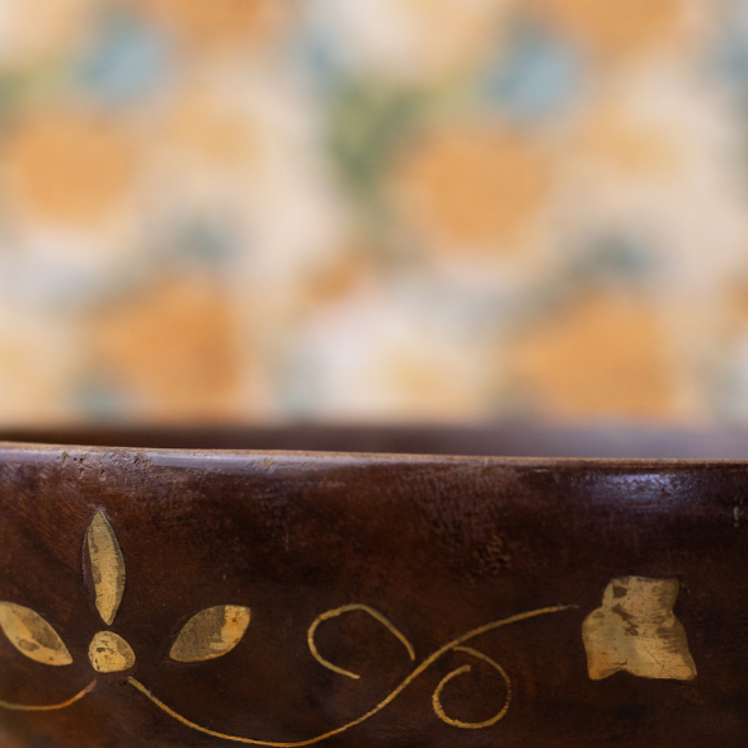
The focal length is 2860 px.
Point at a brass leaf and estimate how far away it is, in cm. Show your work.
Location: (638, 631)
Opposite edges: (601, 603), (695, 673)
Span in the image = √((695 − 601)² + (673 − 603)²) = 117 px
Actual span ≈ 1.5 cm
Depth = focal length × actual span ÷ span in the image = 2860 × 1.5 ÷ 117 = 36.7 cm
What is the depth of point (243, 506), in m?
0.370
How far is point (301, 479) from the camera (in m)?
0.367
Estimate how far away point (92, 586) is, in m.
0.380
